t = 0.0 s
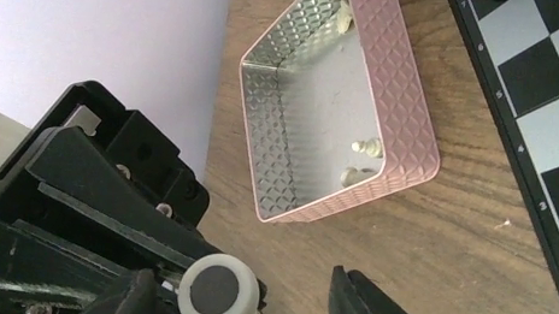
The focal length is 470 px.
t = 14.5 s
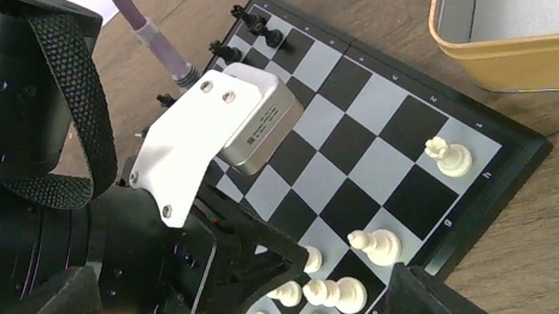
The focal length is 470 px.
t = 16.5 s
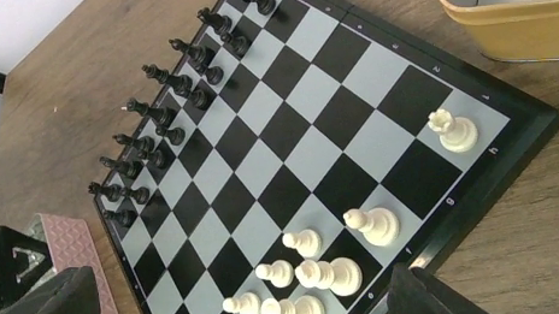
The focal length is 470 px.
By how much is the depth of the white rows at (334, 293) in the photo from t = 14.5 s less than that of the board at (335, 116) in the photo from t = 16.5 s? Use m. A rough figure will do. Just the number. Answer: 0.05
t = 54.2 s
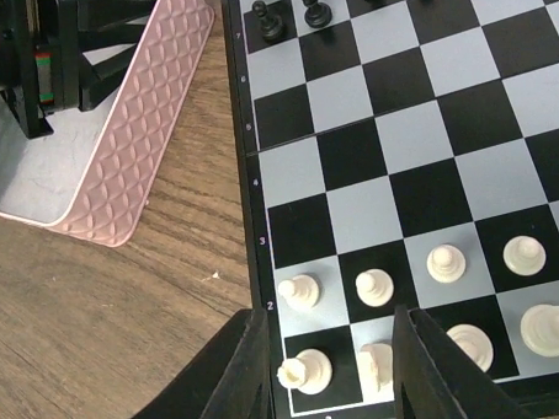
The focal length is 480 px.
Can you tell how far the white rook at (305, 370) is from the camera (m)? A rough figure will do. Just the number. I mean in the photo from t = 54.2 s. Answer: 0.19
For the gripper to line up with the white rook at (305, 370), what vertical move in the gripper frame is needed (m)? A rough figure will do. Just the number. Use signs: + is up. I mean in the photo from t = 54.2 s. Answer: -0.08
